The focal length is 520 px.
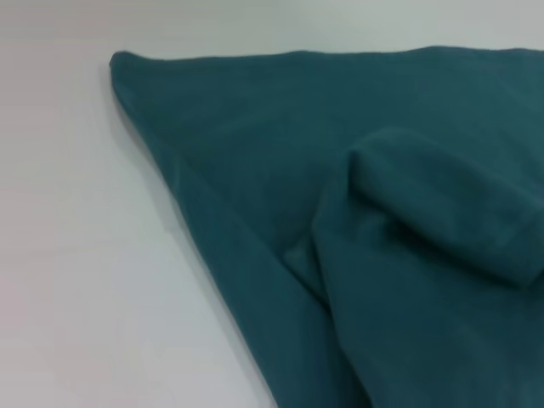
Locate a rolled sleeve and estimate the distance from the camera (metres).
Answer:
(442, 213), 0.312 metres

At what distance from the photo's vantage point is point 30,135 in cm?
36.3

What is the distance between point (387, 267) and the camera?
0.939 ft

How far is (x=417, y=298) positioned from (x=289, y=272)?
0.224 ft

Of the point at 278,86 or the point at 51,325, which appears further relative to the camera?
the point at 278,86

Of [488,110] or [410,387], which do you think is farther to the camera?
[488,110]

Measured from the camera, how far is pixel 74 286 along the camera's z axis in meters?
0.265

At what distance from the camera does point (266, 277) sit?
0.905 feet

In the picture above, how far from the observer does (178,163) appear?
34.3 centimetres

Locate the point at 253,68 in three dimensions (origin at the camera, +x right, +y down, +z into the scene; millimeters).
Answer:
(-11, -124, 464)

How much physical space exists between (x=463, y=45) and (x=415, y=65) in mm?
95

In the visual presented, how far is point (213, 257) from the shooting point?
285 mm

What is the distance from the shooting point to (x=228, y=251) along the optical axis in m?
0.288

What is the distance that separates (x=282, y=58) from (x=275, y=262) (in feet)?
0.863

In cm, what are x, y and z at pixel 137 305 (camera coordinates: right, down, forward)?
(-6.4, 4.9, 25.9)

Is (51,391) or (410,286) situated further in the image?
(410,286)

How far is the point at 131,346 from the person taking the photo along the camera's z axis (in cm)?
24.1

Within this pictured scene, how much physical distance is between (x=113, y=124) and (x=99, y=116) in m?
0.016
